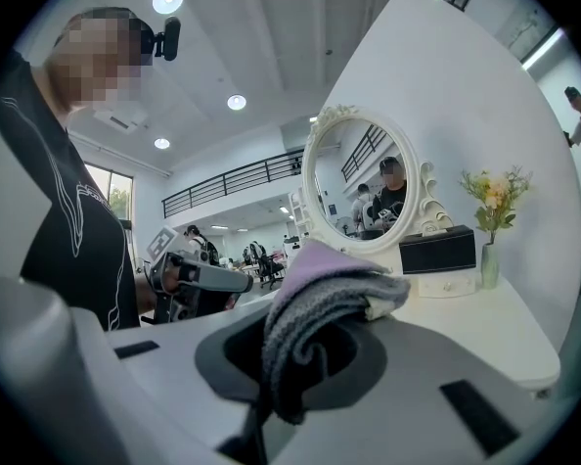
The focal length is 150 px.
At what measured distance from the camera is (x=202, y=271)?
0.521ft

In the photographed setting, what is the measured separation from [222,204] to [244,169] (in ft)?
4.24

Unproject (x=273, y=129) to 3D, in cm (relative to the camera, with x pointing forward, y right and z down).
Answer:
(433.4, -58.8, -345.3)

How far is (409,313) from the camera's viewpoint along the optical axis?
0.31 m

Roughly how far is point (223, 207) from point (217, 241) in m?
1.90

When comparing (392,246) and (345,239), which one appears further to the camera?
(345,239)

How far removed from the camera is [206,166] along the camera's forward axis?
447.2cm

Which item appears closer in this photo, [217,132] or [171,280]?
[171,280]

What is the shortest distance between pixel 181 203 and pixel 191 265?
590.8 cm

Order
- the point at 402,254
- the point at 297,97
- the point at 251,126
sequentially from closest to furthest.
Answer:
the point at 402,254, the point at 297,97, the point at 251,126

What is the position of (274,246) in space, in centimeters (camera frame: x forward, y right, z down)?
(573.3, -63.1, 53.6)

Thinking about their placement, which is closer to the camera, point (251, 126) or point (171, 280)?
point (171, 280)

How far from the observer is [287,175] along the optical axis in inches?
167.32

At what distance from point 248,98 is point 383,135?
467.5cm

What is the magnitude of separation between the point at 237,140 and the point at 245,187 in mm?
1810

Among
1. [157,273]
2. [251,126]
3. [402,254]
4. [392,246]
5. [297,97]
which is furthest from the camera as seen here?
[251,126]

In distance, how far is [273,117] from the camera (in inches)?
158.16

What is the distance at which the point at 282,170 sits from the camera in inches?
169.94

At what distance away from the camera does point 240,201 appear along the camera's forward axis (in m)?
4.36

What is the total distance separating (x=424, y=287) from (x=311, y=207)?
23.65 inches

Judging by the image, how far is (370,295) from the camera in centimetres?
6.3

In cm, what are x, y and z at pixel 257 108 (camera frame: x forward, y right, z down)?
(360.3, -101.0, -375.3)

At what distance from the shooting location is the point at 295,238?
328.7 centimetres
